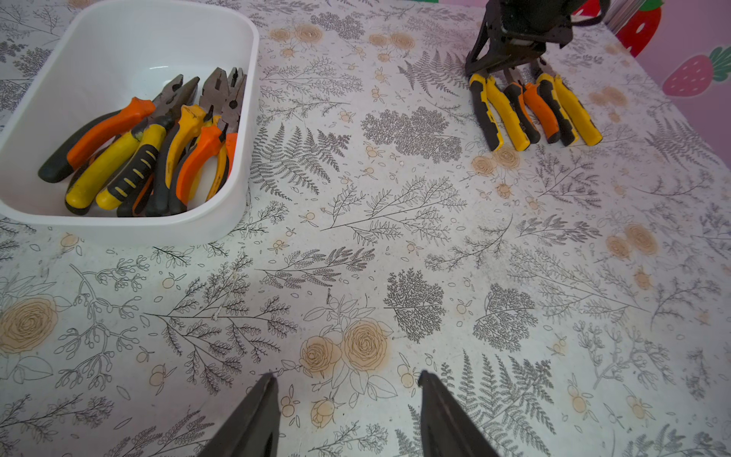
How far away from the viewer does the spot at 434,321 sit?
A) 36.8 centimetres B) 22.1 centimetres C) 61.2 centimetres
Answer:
B) 22.1 centimetres
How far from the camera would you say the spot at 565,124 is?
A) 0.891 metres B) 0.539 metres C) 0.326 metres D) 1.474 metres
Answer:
C) 0.326 metres
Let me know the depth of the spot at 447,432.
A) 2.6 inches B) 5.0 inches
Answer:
A) 2.6 inches
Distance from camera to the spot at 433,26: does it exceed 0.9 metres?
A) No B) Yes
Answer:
A) No
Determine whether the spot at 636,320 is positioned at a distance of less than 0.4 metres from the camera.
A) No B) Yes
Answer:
B) Yes
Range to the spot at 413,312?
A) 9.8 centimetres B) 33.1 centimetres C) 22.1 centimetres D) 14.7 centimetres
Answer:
C) 22.1 centimetres
